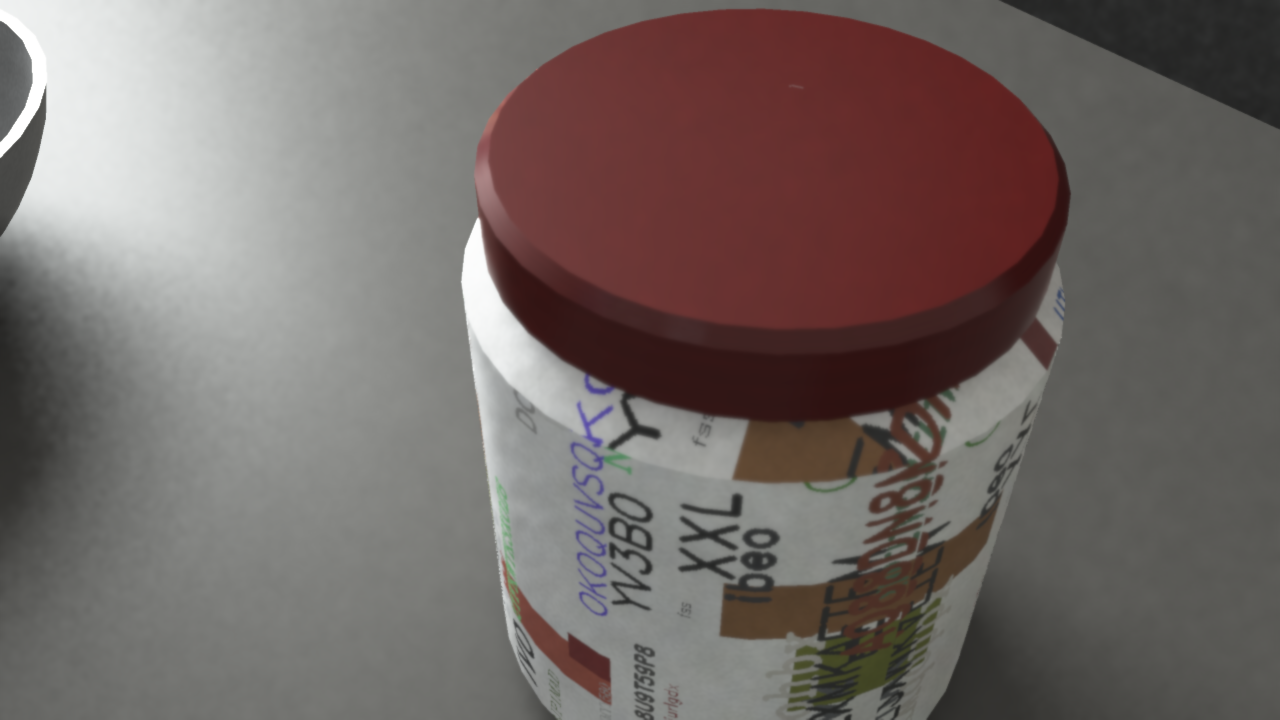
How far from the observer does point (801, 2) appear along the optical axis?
1.354ft

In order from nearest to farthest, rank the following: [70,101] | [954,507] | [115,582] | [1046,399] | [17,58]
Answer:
[954,507] → [115,582] → [1046,399] → [17,58] → [70,101]

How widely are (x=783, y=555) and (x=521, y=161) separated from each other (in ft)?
0.202

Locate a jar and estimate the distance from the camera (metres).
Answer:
(756,361), 0.138 metres

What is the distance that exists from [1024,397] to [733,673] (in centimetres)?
5.7

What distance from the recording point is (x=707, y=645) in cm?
17.1

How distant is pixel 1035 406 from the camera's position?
0.165 metres

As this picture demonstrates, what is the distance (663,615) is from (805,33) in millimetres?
89

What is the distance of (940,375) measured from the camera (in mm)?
145

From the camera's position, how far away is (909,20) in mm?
404

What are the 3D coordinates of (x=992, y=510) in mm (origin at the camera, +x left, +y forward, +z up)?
(-50, 173, -21)

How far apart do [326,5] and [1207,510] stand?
0.313 meters

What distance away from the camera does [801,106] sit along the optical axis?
0.170 meters

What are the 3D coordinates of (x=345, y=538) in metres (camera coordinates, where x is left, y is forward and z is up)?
(0.059, 0.246, -0.036)

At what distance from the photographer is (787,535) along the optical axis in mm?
153

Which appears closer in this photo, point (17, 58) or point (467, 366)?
point (467, 366)

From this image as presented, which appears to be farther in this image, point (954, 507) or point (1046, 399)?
point (1046, 399)

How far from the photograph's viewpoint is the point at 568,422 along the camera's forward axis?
0.502 feet
